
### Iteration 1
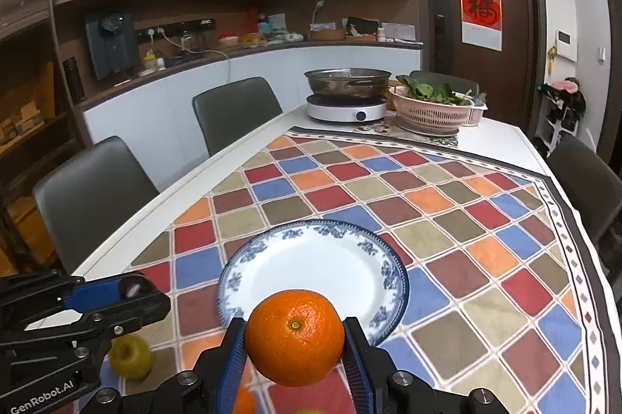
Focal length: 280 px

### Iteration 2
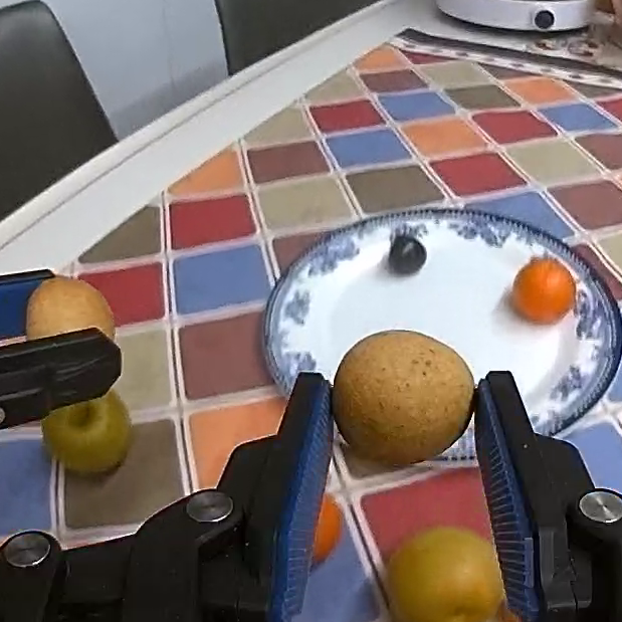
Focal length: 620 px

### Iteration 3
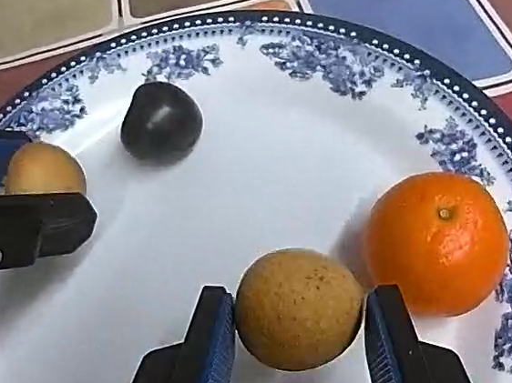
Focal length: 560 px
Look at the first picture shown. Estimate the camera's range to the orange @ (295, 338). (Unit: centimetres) 9.4
